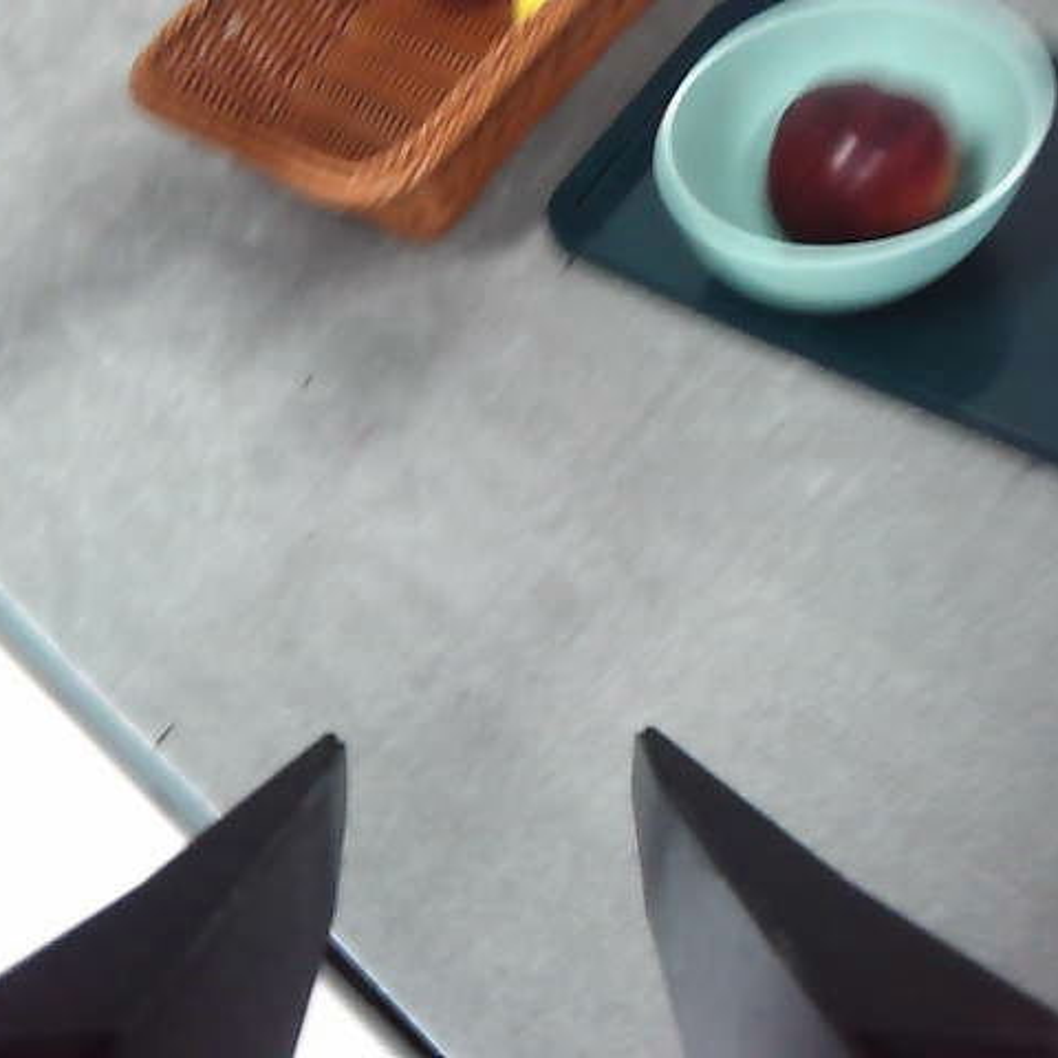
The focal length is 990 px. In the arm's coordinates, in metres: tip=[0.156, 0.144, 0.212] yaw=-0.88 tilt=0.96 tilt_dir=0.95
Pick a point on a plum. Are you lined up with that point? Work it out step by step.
Plum: pixel (858, 162)
Spot straight below the gripper: (724, 969)
Gap right in the image ≈ 0.078 m
Gap up in the image ≈ 0.228 m
Image right, in the arm's axes = (cos(yaw), sin(yaw)) = (cos(-0.88), sin(-0.88)) = (0.637, -0.771)
Image up, in the arm's axes = (-sin(yaw), cos(yaw)) = (0.771, 0.637)
Move = gap right * image right + gap up * image up = 0.078 * (0.637, -0.771) + 0.228 * (0.771, 0.637) = (0.225, 0.085) m
Target = tip + move = (0.156, 0.144) + (0.225, 0.085) = (0.381, 0.229) m
Length of the move = sqrt(0.225^2 + 0.085^2) = 0.241 m
Lined up (within 0.02 m)? 0.241 >= 0.02, so no
